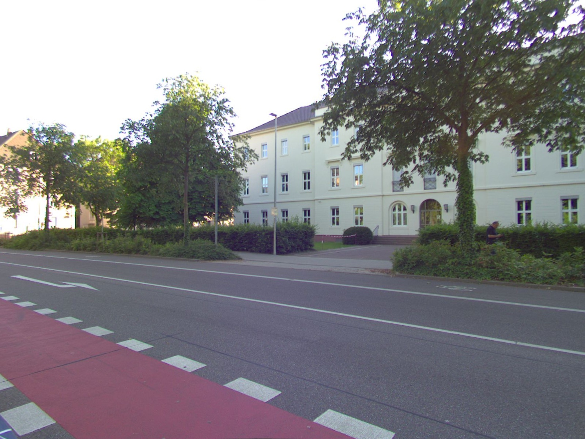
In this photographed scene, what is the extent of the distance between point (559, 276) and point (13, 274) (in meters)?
16.5

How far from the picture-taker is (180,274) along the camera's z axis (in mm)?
11914

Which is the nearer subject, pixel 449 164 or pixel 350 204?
pixel 449 164

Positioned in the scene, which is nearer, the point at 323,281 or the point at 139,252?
the point at 323,281

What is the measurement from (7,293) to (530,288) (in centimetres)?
1273

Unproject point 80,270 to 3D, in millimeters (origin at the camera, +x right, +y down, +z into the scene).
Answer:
(-7852, 1835, 12946)

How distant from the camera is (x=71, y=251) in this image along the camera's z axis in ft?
86.9

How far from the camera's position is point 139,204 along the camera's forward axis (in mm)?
31664

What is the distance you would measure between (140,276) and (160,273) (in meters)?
1.21

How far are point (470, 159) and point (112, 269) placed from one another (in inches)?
522

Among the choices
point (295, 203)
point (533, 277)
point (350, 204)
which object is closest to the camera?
point (533, 277)

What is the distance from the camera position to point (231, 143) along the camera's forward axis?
20.7 metres

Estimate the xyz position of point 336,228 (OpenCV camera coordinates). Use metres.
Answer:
(4.45, 0.92, 37.79)

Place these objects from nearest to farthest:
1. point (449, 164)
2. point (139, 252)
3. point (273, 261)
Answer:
point (449, 164), point (273, 261), point (139, 252)

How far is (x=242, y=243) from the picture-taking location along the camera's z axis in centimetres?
2400

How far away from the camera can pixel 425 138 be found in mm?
11613

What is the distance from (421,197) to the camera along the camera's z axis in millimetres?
33053

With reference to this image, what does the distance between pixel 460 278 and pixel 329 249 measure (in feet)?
52.8

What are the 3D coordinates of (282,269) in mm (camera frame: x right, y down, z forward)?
(-405, 1958, 14814)

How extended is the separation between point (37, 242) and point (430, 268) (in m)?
30.2

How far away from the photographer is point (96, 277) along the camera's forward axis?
1085cm

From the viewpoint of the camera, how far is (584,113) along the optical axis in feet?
35.6

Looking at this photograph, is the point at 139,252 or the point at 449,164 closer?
the point at 449,164
